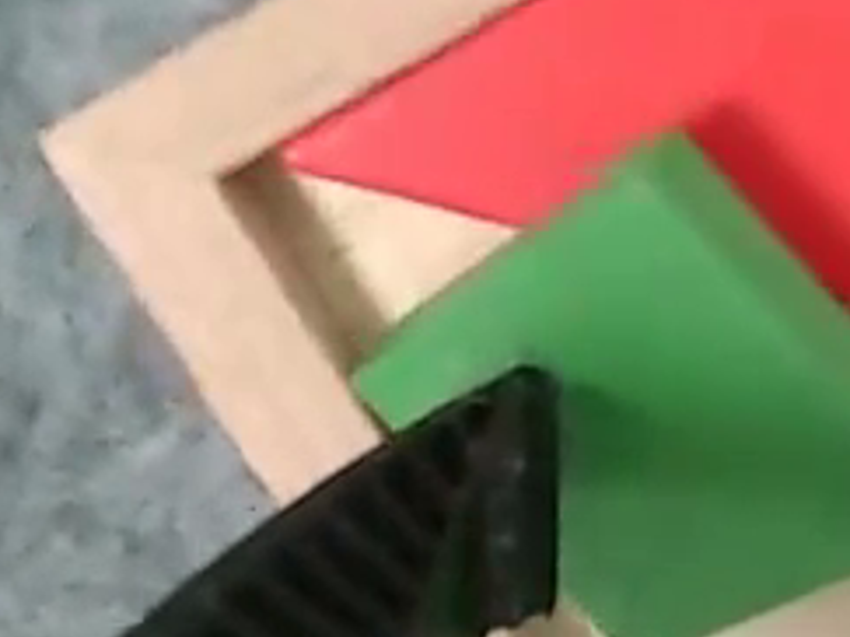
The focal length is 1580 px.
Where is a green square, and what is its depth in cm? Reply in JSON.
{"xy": [683, 425], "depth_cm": 12.6}
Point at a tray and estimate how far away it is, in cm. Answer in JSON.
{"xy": [197, 215], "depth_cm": 12.6}
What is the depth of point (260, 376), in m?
0.129
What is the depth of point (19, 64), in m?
0.131
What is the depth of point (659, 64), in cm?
12.5
